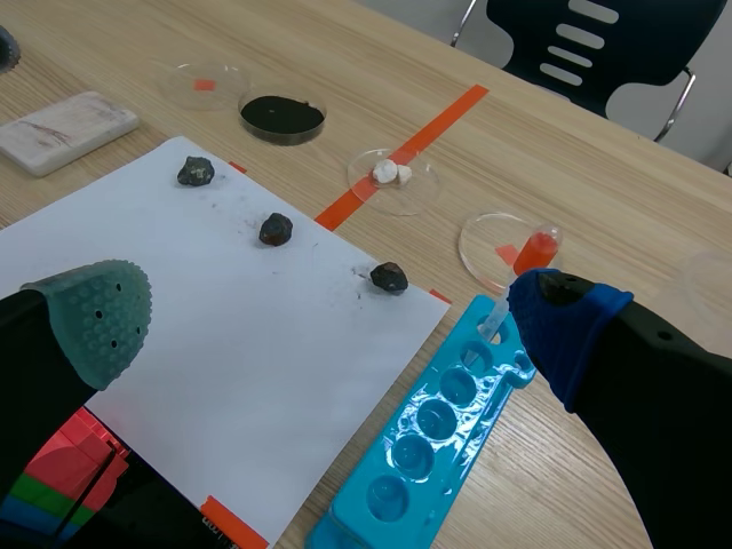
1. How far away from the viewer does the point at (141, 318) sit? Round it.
0.11 m.
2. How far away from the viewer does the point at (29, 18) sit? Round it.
0.49 m.
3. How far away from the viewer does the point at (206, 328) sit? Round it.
0.31 m.
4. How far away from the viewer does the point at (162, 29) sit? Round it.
0.53 m.
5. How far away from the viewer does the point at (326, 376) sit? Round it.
0.30 m.
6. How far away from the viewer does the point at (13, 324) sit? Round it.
0.08 m.
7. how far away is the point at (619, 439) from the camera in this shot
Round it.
0.08 m.
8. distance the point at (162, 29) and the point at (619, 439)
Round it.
0.63 m.
